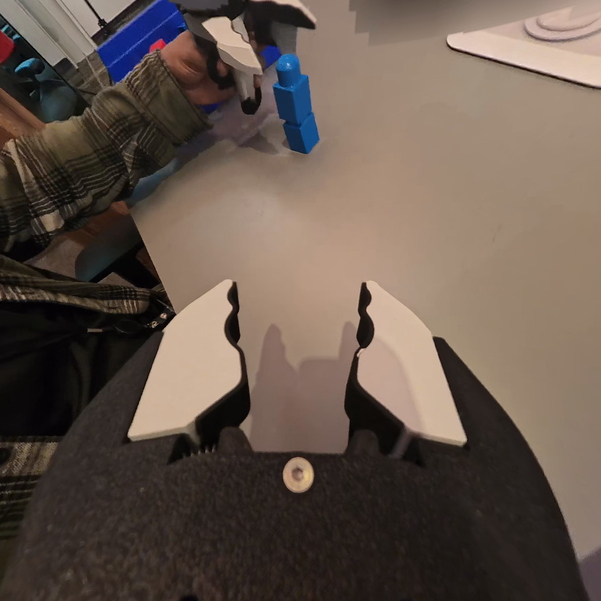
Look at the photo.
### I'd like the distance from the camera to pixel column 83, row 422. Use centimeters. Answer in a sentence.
From where the picture was taken, pixel column 83, row 422 is about 6.1 cm away.

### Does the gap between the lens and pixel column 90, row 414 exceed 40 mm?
yep

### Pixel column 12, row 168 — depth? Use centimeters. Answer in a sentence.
The camera sees pixel column 12, row 168 at a depth of 32.6 cm.

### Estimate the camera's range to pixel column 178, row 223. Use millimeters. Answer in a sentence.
Pixel column 178, row 223 appears at a camera distance of 380 mm.

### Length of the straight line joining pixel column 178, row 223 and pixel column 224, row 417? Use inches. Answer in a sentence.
distance from pixel column 178, row 223 to pixel column 224, row 417 is roughly 15.0 in

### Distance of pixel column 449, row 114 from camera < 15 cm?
nope

